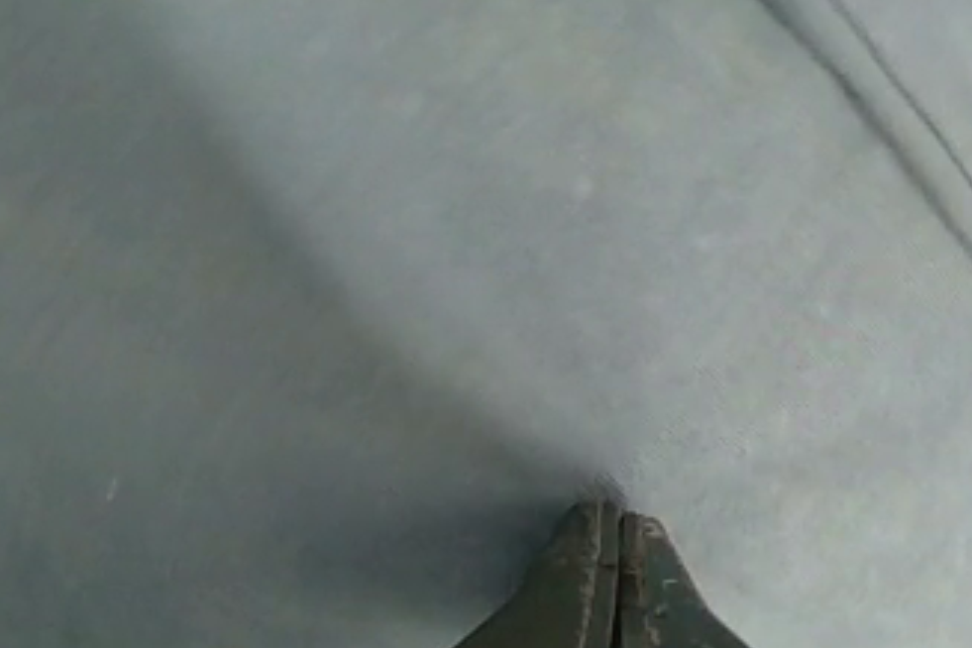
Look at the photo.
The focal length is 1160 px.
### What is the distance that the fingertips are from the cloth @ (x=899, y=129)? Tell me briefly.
Distance from the fingertips to the cloth: 7.4 cm.

